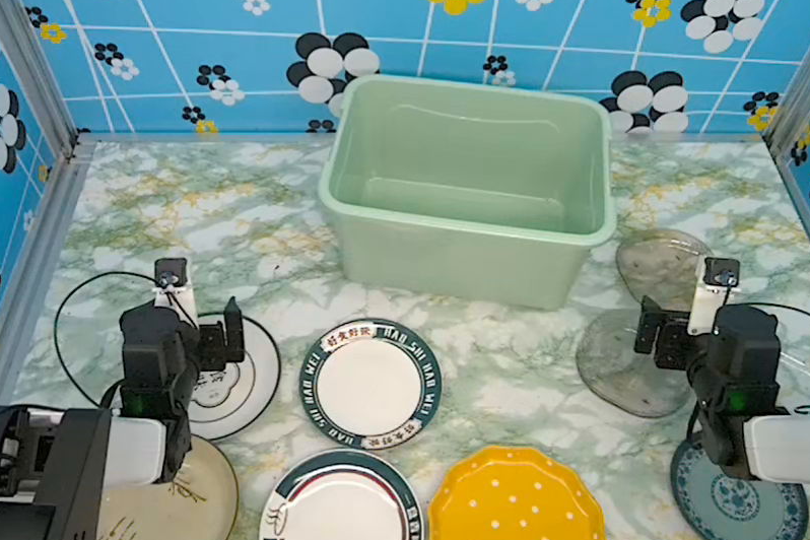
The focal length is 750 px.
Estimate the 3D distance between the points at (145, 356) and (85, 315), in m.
0.36
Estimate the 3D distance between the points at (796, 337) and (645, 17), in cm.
49.2
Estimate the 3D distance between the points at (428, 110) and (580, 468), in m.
0.51
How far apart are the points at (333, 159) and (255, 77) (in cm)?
31.8
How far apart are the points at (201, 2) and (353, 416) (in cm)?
61.8
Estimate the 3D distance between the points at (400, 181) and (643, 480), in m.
0.54
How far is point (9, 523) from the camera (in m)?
0.46
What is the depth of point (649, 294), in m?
1.04
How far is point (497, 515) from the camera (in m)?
0.84
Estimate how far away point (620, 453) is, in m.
0.90
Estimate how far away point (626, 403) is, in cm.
93.2
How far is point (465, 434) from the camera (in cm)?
91.2
